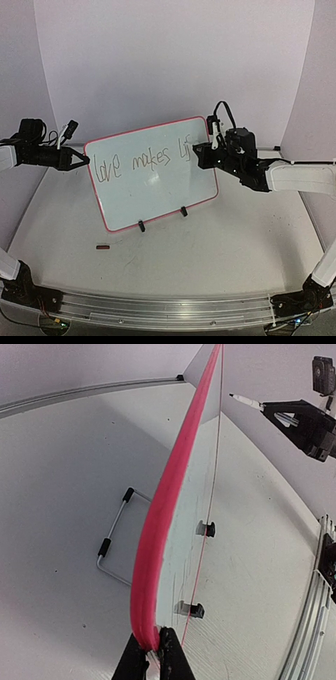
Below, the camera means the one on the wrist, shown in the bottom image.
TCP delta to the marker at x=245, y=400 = right by 12.4 centimetres / up by 9.4 centimetres / forward by 28.1 centimetres
